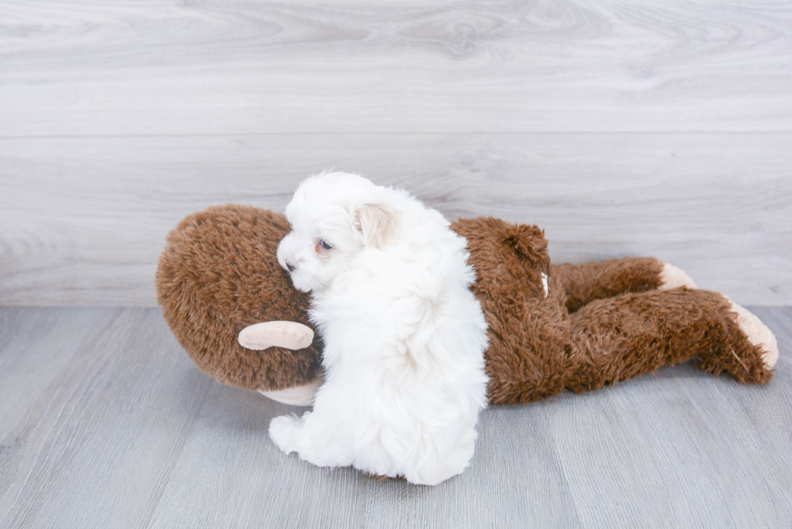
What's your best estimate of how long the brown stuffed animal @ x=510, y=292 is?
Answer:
0.501 m
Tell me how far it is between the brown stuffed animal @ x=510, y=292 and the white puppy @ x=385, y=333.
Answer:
0.129 m
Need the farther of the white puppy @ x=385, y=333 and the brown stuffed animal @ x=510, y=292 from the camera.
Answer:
The brown stuffed animal
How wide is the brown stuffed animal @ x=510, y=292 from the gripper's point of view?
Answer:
0.149 m
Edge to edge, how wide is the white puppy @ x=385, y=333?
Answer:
0.113 m
